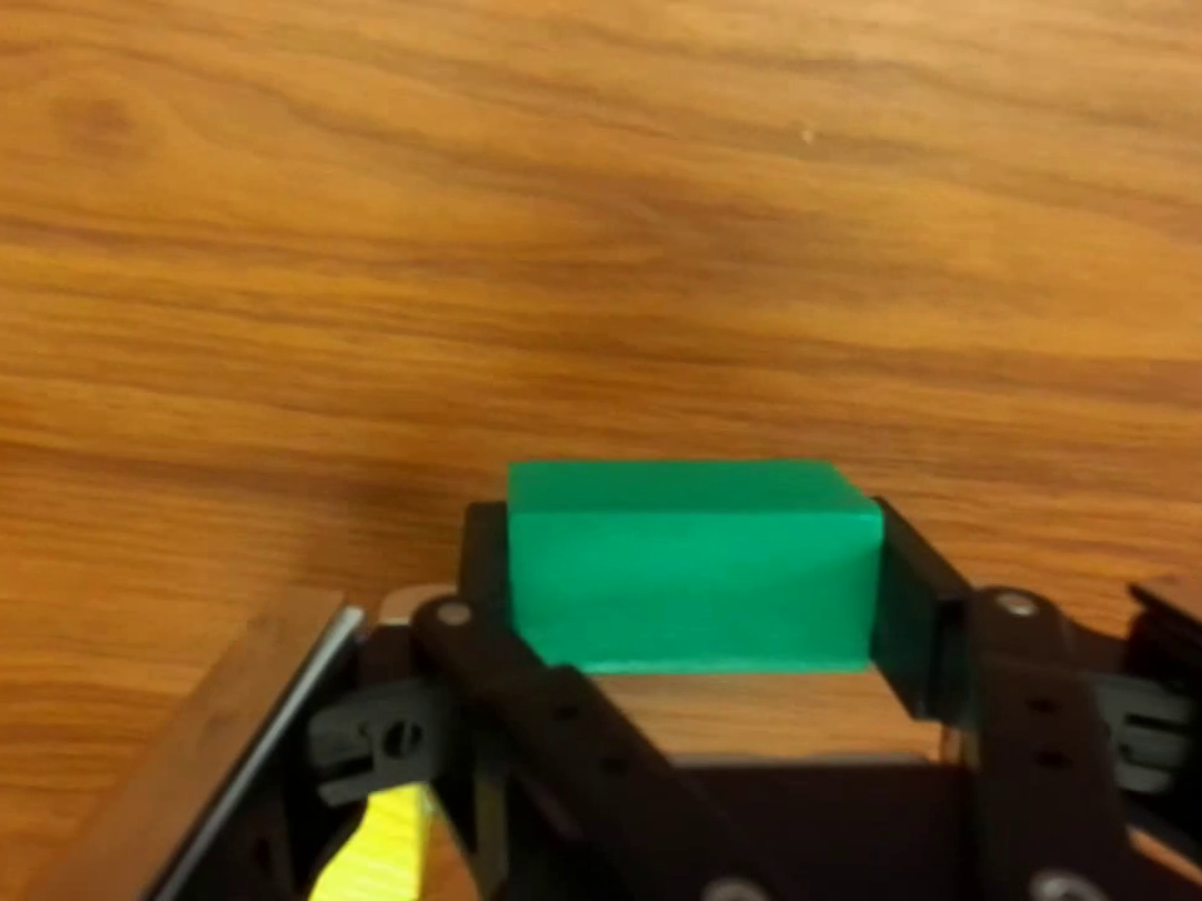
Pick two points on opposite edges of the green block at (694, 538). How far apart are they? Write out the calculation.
Actual size ≈ 3.6 cm
Opposite edges: (694, 462), (694, 671)
Size in the image = 671 − 462 = 209 px
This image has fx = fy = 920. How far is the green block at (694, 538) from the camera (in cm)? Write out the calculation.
Depth = focal length × actual size / size in the image = 920 × 3.6 / 209 = 15.8 cm
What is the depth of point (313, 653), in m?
0.110
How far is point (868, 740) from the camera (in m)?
0.221
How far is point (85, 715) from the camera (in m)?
0.224
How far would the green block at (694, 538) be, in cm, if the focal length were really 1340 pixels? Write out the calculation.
Depth = focal length × actual size / size in the image = 1340 × 3.6 / 209 = 23.1 cm
